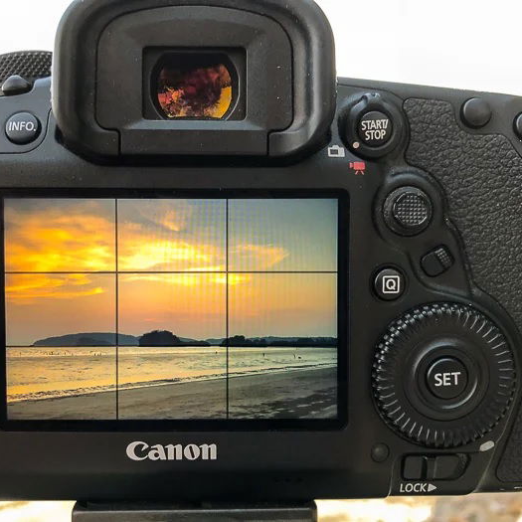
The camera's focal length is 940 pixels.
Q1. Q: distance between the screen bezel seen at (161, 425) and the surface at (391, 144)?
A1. Roughly 74 mm in a straight line.

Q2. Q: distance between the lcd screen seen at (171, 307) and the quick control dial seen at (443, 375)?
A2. Roughly 56 mm in a straight line.

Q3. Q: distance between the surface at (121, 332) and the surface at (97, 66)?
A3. Roughly 53 mm in a straight line.

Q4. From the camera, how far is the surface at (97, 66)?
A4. The surface at (97, 66) sits about 186 mm away.

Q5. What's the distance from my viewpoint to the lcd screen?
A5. The camera is 190 mm from the lcd screen.

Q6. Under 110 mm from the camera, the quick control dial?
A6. No.

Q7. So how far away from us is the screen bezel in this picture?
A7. I'd say 192 mm.

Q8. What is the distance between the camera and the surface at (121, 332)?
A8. It's 189 mm away.

